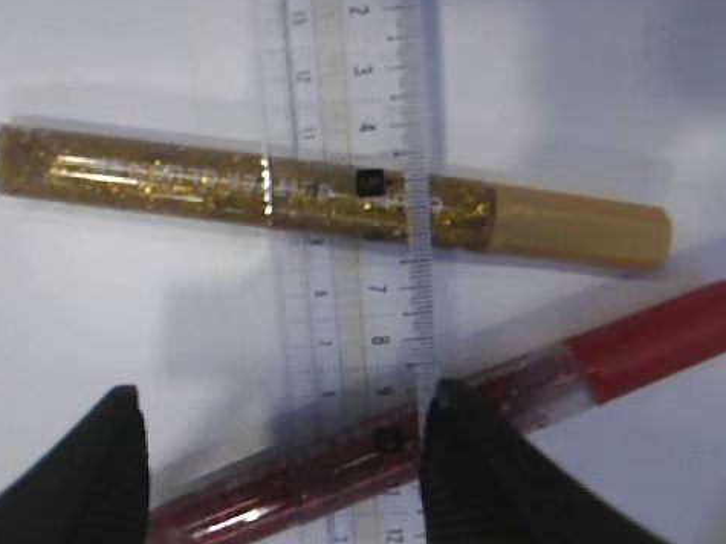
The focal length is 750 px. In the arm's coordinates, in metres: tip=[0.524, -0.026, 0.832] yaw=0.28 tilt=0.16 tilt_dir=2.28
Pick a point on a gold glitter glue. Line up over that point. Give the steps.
Gold glitter glue: pixel (317, 193)
Where the gripper would land: (290, 317)
Gap right in the picture ≈ 0.005 m
Gap up in the picture ≈ 0.028 m
Picture right, in the arm's axes = (cos(yaw), sin(yaw)) = (cos(0.28), sin(0.28)) = (0.961, 0.276)
Picture up, in the arm's axes = (-sin(yaw), cos(yaw)) = (-0.276, 0.961)
Move = gap right × picture right + gap up × picture up = 0.005 × (0.961, 0.276) + 0.028 × (-0.276, 0.961) = (-0.003, 0.028) m
Goal = tip + move = (0.524, -0.026) + (-0.003, 0.028) = (0.521, 0.002) m
Length of the move = √((-0.003)² + 0.028²) = 0.028 m
Lined up before moving (within 0.02 m)? 0.028 ≥ 0.02, so no
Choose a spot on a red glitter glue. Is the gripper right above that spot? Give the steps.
Red glitter glue: pixel (356, 465)
Where the gripper would land: (290, 317)
Gap right in the picture ≈ 0.014 m
Gap up in the picture ≈ -0.025 m
Picture right, in the arm's axes = (cos(yaw), sin(yaw)) = (cos(0.28), sin(0.28)) = (0.961, 0.276)
Picture up, in the arm's axes = (-sin(yaw), cos(yaw)) = (-0.276, 0.961)
Move = gap right × picture right + gap up × picture up = 0.014 × (0.961, 0.276) + (-0.025) × (-0.276, 0.961) = (0.020, -0.020) m
Goal = tip + move = (0.524, -0.026) + (0.020, -0.020) = (0.544, -0.046) m
Length of the move = √(0.020² + (-0.020)²) = 0.028 m
Lined up (within 0.02 m)? 0.028 ≥ 0.02, so no
